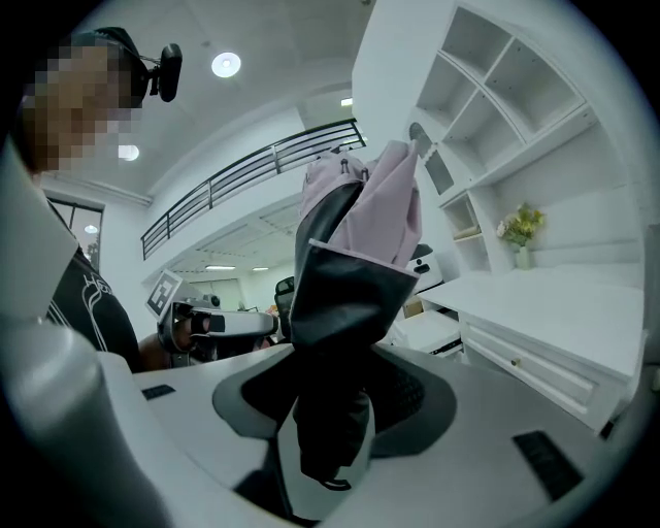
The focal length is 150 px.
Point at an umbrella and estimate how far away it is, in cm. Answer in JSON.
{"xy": [351, 258], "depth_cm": 7.7}
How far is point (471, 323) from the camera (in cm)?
46.5
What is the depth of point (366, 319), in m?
0.084
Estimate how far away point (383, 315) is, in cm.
8.5
